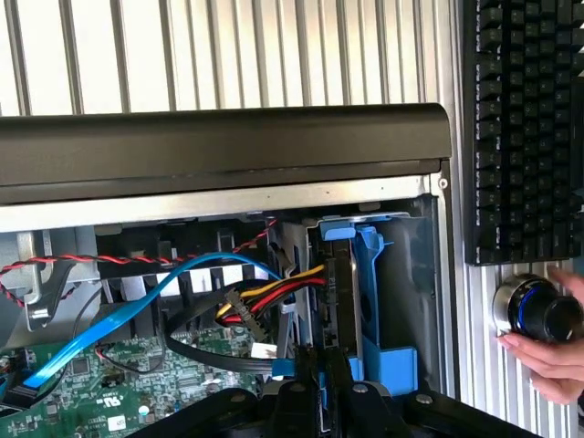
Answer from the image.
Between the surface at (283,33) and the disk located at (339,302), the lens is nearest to the disk located at (339,302).
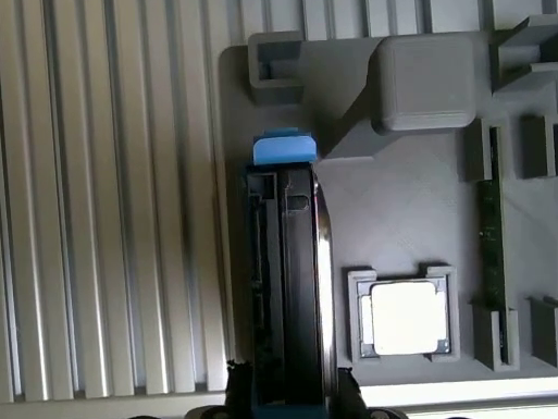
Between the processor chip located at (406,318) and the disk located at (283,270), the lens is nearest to the disk.
